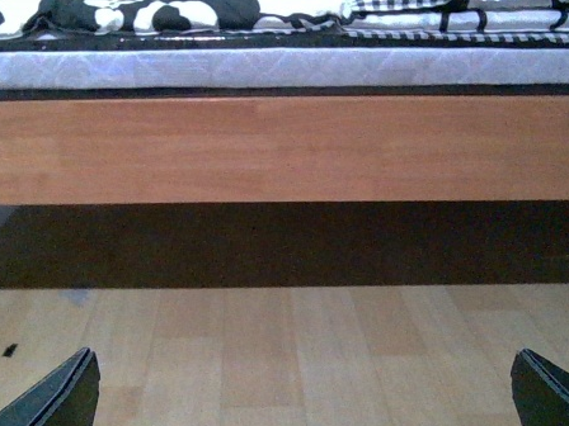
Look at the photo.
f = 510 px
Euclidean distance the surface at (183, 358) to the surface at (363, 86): 56.4 centimeters
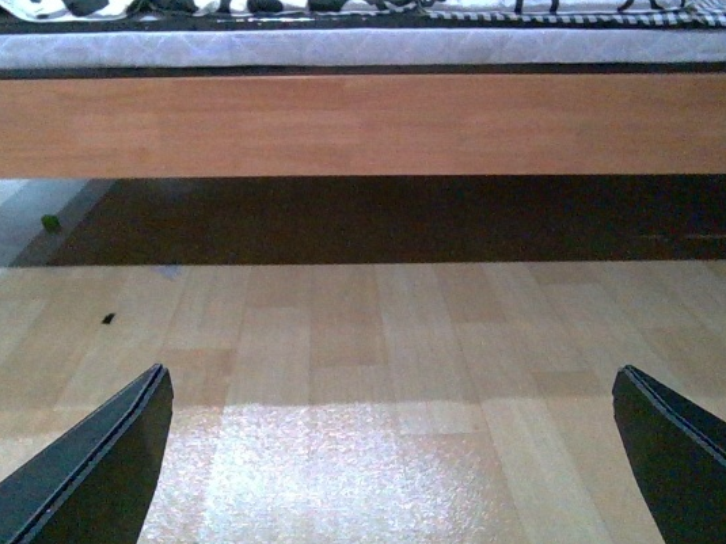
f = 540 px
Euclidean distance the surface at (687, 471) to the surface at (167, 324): 101.9 centimeters
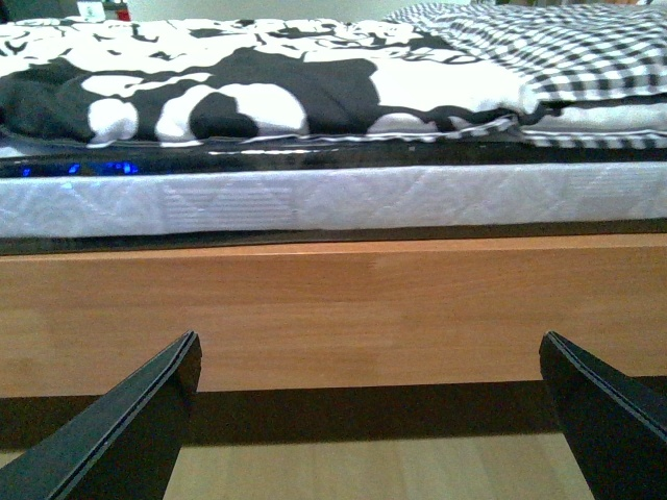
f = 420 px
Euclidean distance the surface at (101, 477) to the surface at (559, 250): 36.9 centimeters
